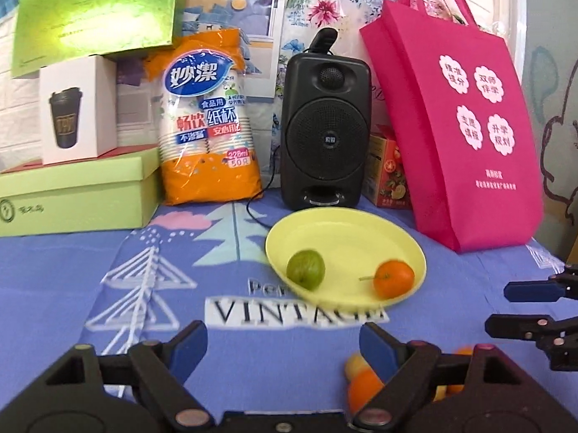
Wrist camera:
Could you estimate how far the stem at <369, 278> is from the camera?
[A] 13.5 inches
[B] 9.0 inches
A
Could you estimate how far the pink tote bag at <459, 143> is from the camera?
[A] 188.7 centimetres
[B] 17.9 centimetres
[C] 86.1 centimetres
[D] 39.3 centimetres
D
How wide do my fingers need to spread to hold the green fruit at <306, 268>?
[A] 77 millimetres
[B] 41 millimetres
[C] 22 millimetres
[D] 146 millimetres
B
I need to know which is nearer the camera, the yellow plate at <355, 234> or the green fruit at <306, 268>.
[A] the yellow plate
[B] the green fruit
B
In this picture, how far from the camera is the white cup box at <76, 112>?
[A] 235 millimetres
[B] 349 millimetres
B
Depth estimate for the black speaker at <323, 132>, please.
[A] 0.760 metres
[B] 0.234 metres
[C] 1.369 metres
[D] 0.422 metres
D
